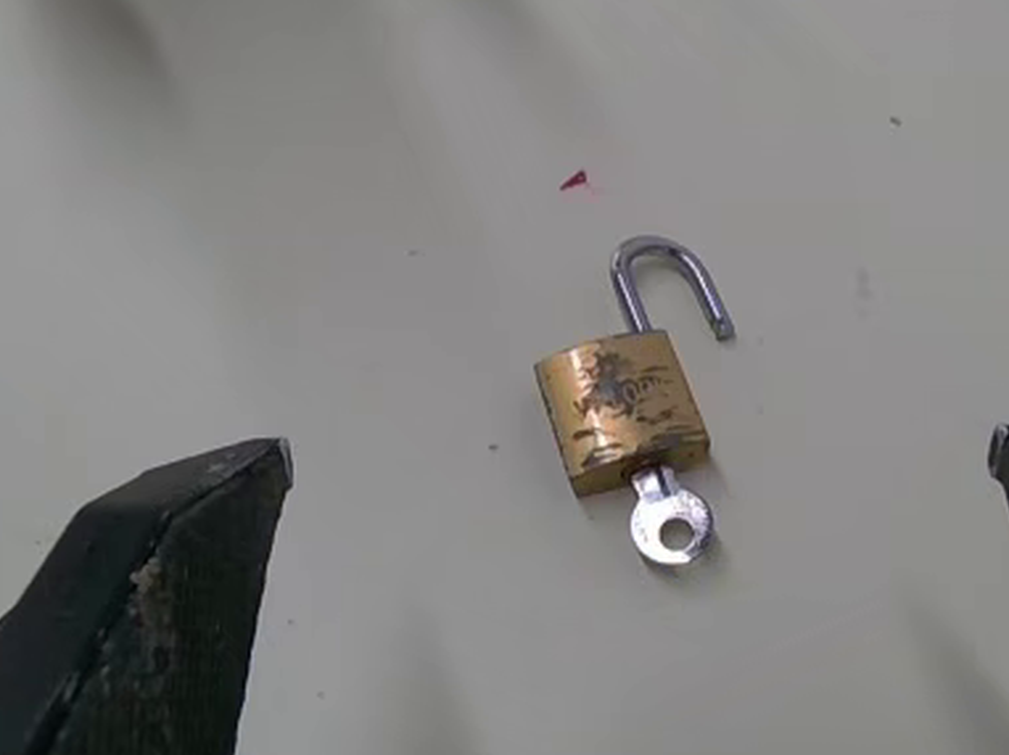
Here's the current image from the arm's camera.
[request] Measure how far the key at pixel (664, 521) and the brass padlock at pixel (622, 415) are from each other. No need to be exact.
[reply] approx 2 cm
